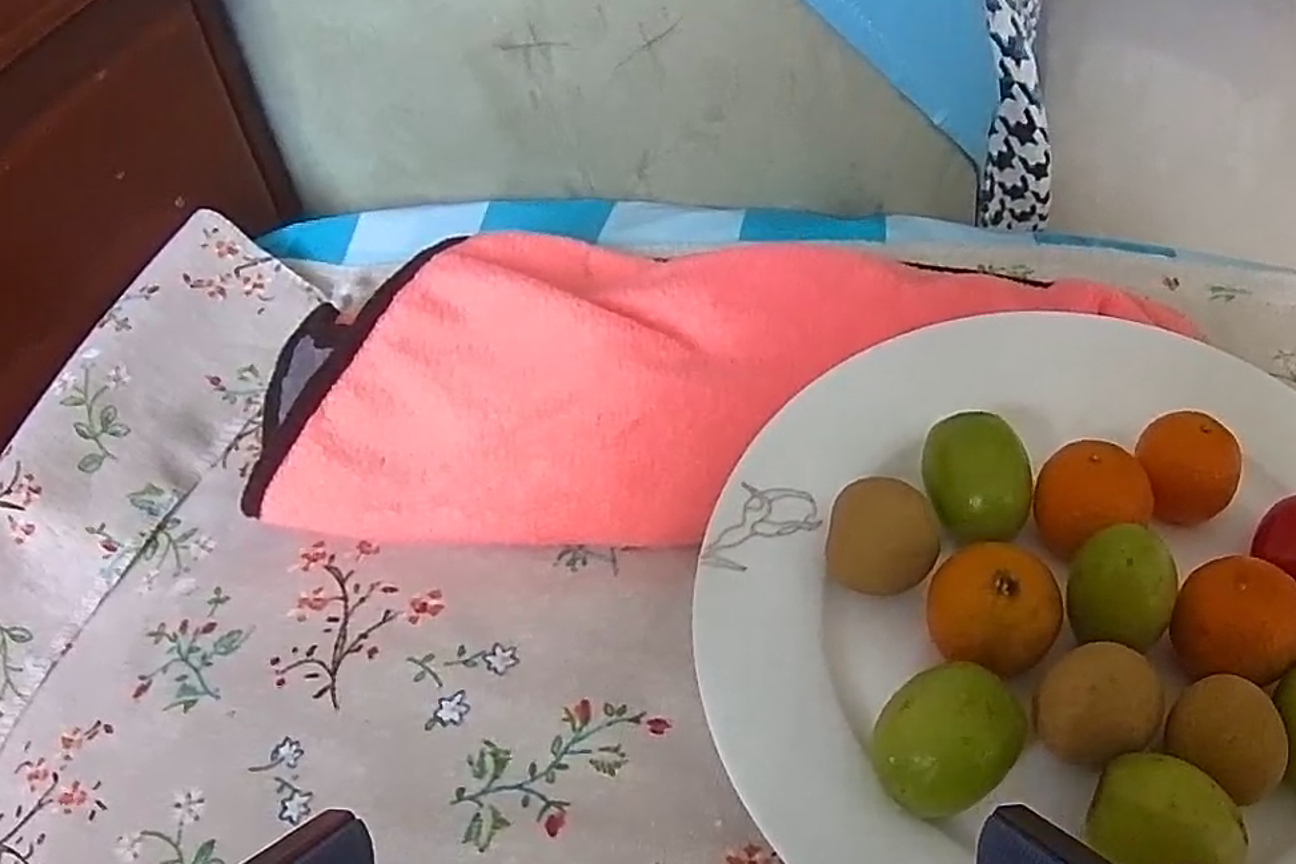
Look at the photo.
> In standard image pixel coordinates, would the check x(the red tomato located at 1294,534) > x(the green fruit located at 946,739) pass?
Yes
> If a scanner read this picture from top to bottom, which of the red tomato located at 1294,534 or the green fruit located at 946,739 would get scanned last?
The green fruit
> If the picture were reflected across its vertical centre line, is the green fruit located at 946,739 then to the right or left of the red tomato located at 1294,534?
Right
